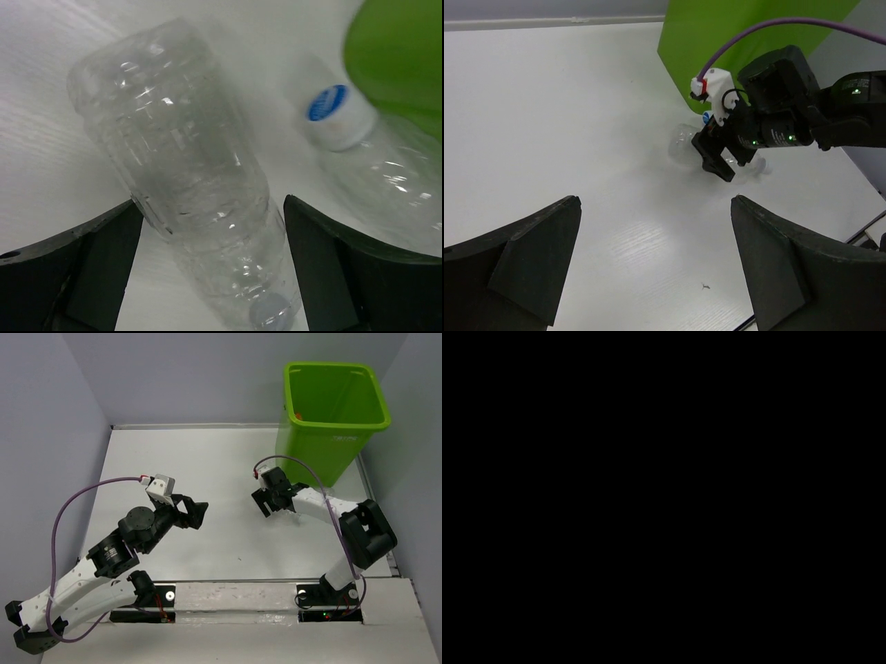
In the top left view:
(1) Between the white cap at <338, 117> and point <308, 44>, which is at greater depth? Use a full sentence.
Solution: Depth comparison of the white cap at <338, 117> and point <308, 44>: the farther is point <308, 44>.
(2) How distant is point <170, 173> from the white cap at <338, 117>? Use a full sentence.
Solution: A string stretched from the white cap at <338, 117> to point <170, 173> would measure 9.8 centimeters.
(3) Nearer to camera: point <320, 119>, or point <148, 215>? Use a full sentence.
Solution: Looking at point <320, 119> and point <148, 215>, the camera sits closer to point <320, 119>.
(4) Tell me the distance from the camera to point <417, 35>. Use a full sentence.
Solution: The distance from the camera to point <417, 35> comes out to 11.5 centimeters.
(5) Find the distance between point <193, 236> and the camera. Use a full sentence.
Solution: Looking through the camera, point <193, 236> is about 17.7 centimeters away.
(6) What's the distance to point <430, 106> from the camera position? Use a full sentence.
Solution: The distance from the camera to point <430, 106> comes out to 12.9 centimeters.
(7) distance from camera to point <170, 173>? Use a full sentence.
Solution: Relative to the camera, point <170, 173> sits at a depth of 16.3 centimeters.
